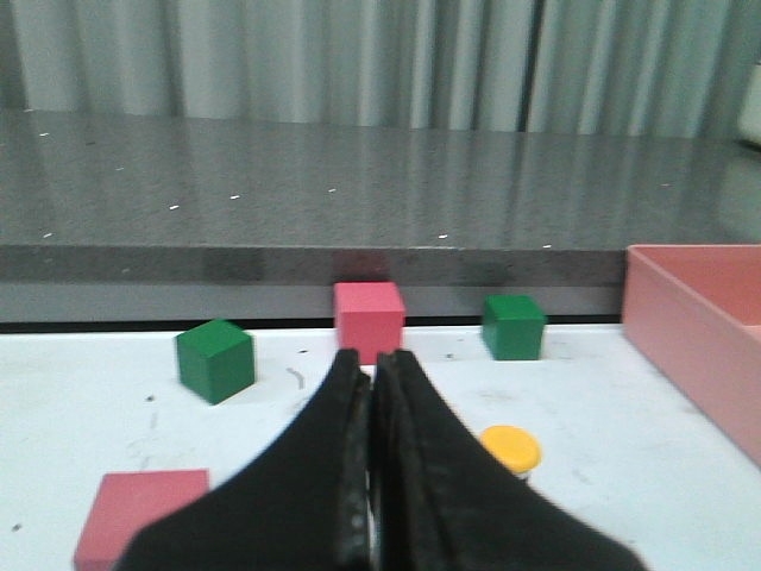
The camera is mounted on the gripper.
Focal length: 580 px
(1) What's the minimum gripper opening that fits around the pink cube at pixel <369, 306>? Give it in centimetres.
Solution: 6.3 centimetres
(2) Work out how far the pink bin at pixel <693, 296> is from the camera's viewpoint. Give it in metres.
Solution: 0.516 metres
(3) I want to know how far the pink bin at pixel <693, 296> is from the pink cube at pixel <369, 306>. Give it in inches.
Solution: 11.3 inches
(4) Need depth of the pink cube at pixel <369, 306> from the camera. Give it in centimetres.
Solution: 54.5 centimetres
